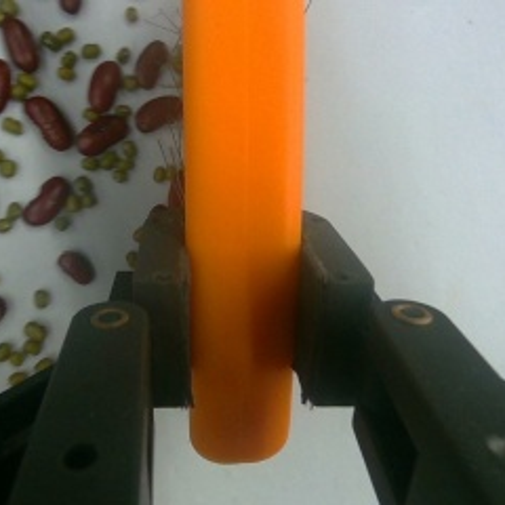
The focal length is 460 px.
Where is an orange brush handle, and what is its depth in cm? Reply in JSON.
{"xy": [245, 36], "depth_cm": 6.7}
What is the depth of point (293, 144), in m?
0.070
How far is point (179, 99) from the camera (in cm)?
14.5
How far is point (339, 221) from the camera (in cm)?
17.6
